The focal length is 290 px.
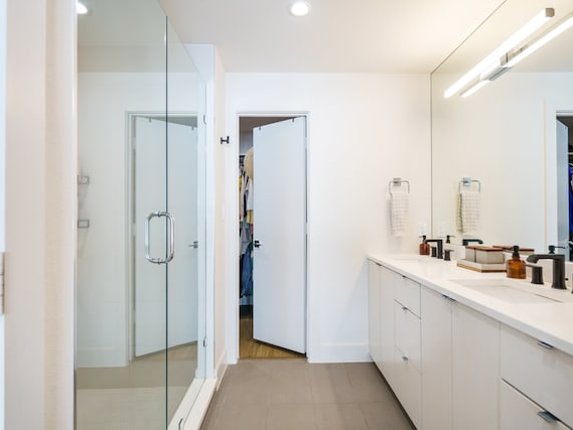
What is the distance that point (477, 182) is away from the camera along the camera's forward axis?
204cm

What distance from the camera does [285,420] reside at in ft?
5.81

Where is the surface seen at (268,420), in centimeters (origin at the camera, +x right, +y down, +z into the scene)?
(-11, 123, 178)

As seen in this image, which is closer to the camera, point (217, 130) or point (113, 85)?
point (113, 85)

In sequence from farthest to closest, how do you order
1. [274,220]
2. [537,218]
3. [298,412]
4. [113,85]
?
[274,220]
[298,412]
[537,218]
[113,85]

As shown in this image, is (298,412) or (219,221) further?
(219,221)

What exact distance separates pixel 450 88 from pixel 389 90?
0.53 metres

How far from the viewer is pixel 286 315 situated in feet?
8.86

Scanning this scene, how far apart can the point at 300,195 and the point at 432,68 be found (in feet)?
5.08

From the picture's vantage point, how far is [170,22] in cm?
194

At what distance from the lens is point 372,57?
2.27 meters

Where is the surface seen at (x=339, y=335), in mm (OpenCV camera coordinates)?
(457, 1029, 2492)

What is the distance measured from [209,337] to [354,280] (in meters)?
1.24

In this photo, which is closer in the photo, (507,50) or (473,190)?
(507,50)

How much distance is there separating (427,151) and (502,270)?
4.09ft

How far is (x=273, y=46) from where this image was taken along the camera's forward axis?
7.10ft

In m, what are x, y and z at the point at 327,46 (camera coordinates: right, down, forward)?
(0.30, -1.23, 2.14)

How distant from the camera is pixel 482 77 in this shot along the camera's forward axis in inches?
72.4

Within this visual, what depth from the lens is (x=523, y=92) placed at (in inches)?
64.6

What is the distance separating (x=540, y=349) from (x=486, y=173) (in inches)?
58.5

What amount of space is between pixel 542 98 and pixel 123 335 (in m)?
2.35

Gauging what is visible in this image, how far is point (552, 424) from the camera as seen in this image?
2.49ft

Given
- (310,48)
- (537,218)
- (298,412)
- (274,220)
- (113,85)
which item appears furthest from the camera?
(274,220)
